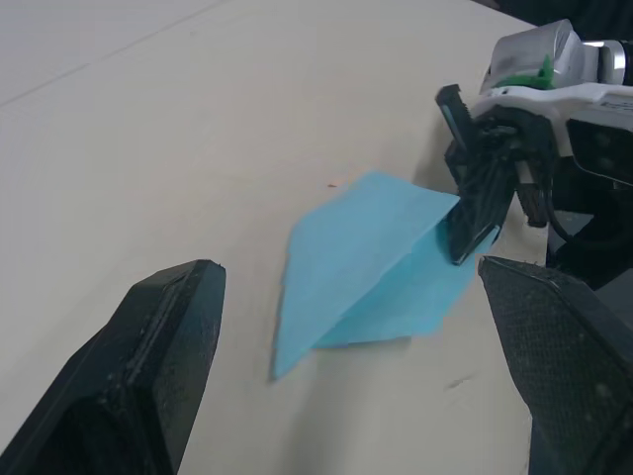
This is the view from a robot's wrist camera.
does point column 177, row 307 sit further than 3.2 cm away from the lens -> Yes
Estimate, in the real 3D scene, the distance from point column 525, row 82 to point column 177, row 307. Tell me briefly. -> roughly 28.1 cm
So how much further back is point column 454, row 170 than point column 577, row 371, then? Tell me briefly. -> Point column 454, row 170 is 20.1 cm farther back.
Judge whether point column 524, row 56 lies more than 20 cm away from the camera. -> Yes
